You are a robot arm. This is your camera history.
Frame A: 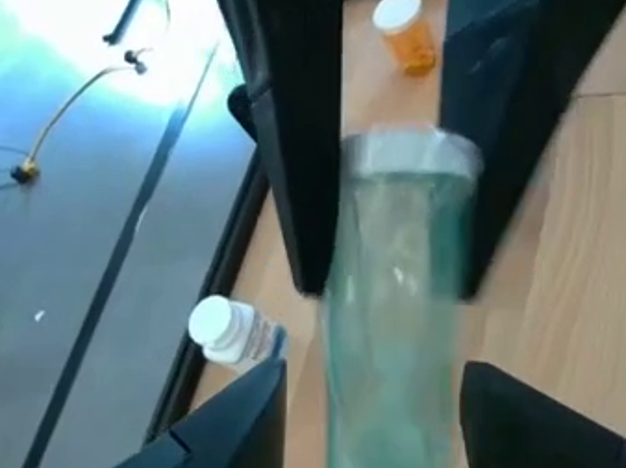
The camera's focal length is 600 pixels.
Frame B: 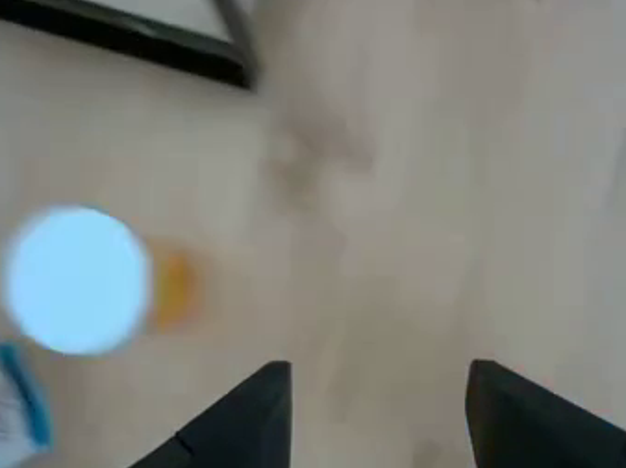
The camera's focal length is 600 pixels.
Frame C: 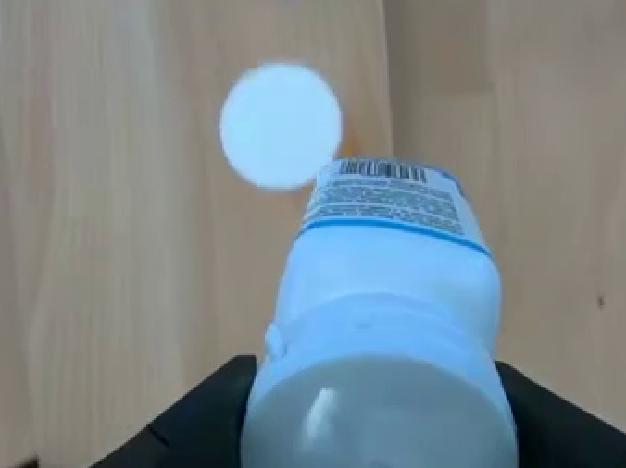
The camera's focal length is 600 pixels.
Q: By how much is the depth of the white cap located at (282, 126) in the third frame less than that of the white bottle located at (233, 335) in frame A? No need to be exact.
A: 23 centimeters.
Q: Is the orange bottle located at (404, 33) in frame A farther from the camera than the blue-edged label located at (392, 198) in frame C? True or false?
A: True.
